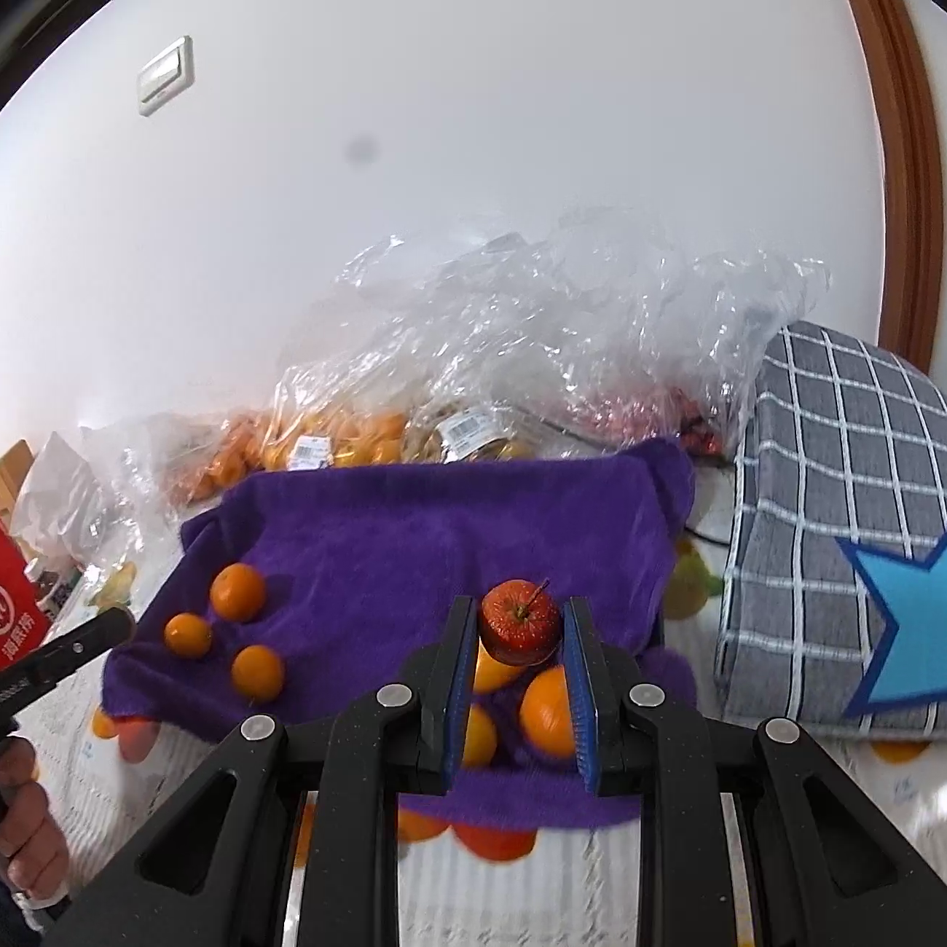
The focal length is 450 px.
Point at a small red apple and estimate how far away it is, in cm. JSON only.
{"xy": [519, 620], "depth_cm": 11.6}
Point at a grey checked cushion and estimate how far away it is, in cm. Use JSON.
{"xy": [876, 524], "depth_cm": 21.2}
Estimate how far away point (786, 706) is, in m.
0.15
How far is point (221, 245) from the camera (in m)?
0.37
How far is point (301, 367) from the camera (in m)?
0.41
